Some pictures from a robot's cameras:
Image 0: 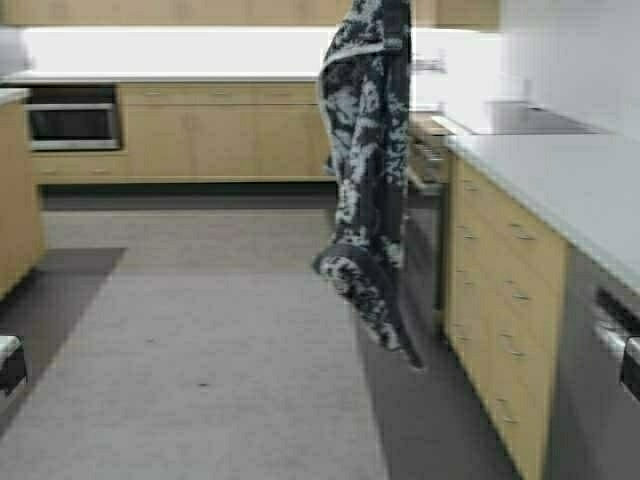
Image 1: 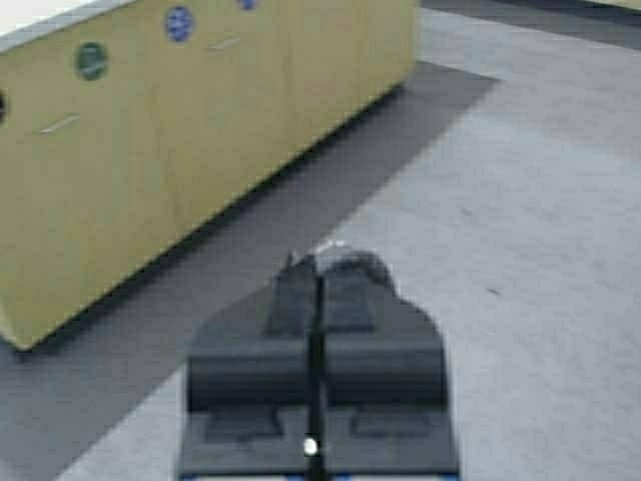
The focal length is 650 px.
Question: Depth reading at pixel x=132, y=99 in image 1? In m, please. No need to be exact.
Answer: 1.6

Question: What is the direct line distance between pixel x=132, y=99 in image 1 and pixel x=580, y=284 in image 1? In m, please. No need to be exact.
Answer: 1.3

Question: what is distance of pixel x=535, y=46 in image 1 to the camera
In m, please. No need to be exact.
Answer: 3.1

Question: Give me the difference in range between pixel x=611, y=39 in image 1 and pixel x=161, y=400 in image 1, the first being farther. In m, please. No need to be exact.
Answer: 1.6

